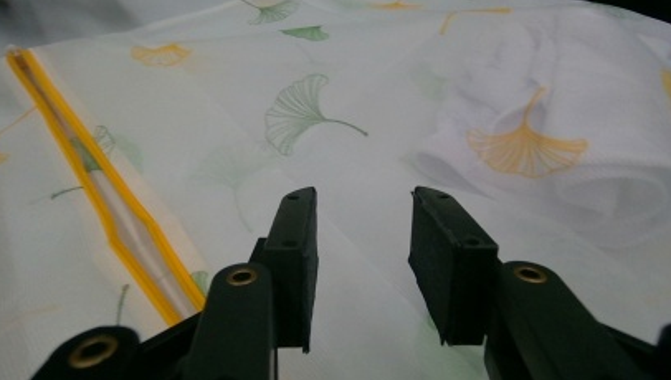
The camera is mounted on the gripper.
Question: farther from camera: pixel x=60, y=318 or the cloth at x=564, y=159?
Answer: the cloth at x=564, y=159

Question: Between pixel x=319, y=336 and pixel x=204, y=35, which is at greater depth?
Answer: pixel x=204, y=35

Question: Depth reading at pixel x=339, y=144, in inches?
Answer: 8.4 in

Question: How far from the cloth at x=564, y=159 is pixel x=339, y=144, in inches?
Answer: 4.6 in

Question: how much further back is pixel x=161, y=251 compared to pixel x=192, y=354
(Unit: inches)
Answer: 4.7 in

